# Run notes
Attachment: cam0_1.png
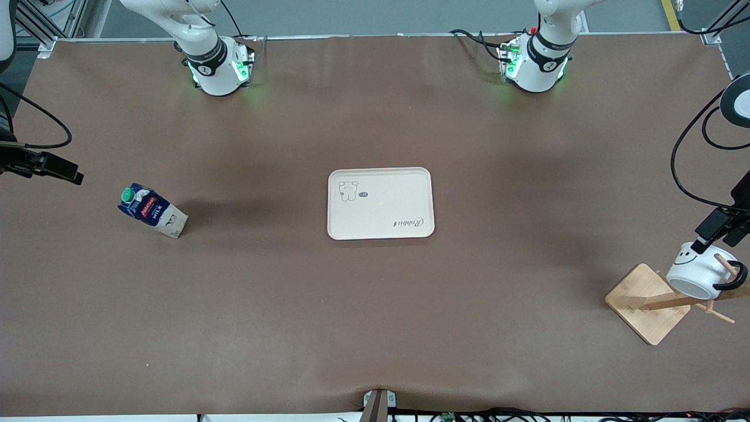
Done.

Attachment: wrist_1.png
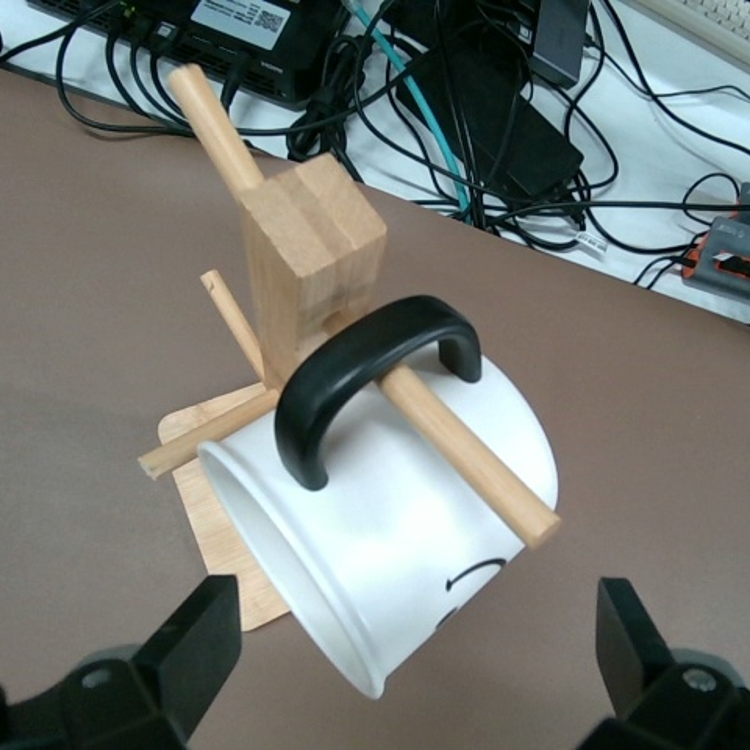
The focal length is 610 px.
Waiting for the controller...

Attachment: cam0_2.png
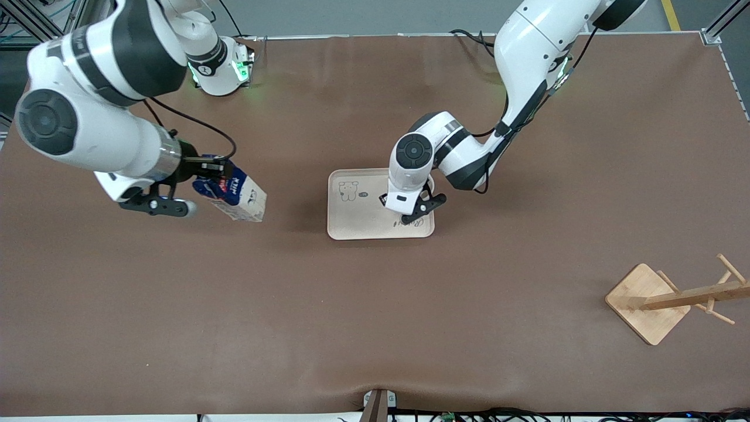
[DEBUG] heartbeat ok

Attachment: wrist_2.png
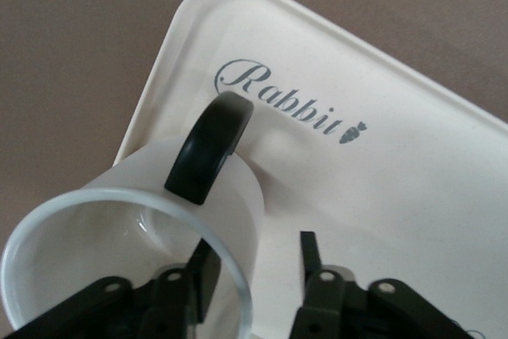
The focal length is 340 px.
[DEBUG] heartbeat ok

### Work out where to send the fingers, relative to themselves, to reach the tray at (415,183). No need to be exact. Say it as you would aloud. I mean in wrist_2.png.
Right: nine centimetres, then up: three centimetres, then forward: three centimetres

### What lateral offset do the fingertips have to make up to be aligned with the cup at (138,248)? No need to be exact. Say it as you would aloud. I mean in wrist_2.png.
Left: eight centimetres

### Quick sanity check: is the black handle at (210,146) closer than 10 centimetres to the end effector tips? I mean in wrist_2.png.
Yes

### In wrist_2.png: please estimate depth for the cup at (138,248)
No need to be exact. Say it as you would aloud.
Twenty centimetres

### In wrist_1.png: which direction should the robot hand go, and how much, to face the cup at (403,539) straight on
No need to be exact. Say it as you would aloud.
Left: zero centimetres, then up: two centimetres

